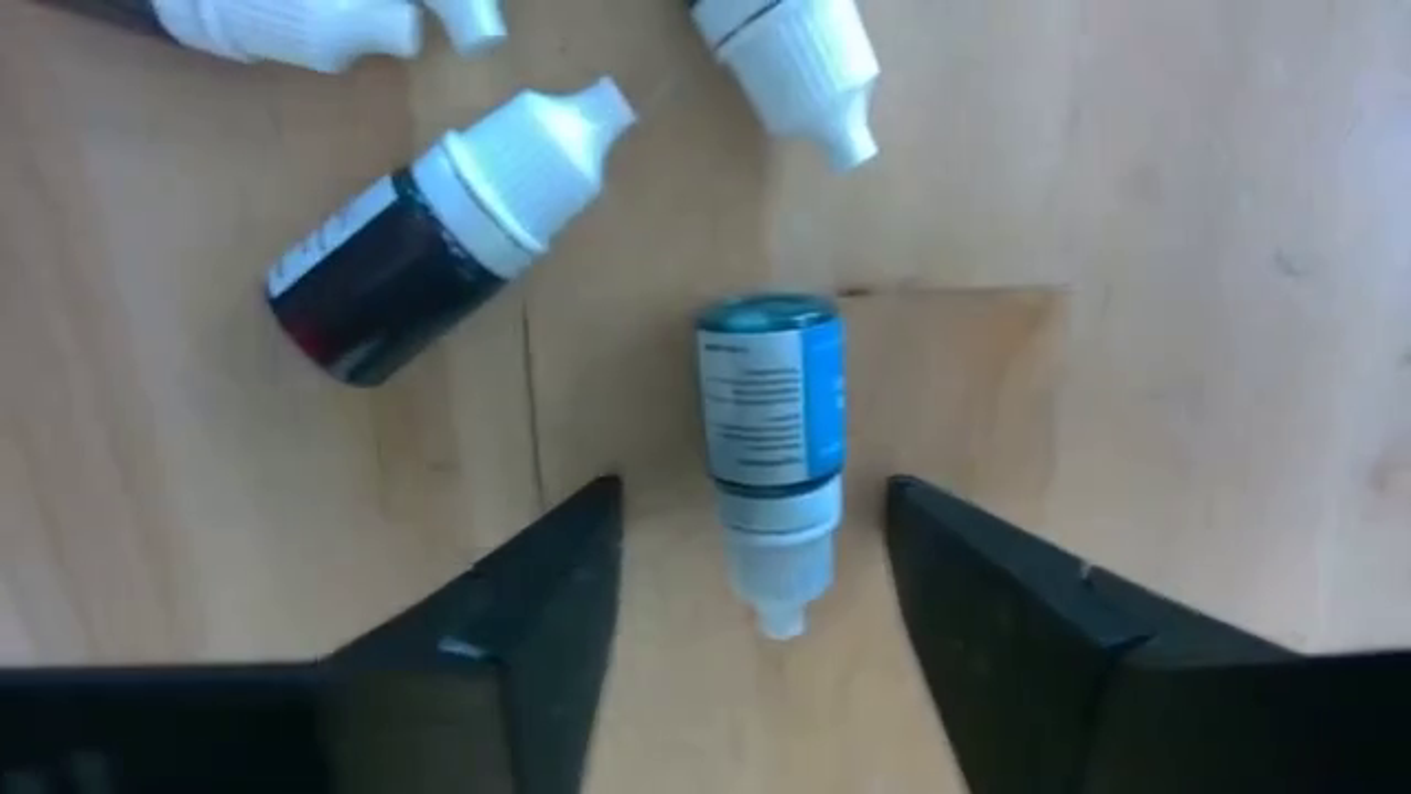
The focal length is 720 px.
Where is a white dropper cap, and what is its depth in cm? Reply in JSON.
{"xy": [311, 34], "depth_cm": 7.9}
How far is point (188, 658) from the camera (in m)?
0.109
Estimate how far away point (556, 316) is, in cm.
9.9
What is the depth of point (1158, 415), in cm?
10.7
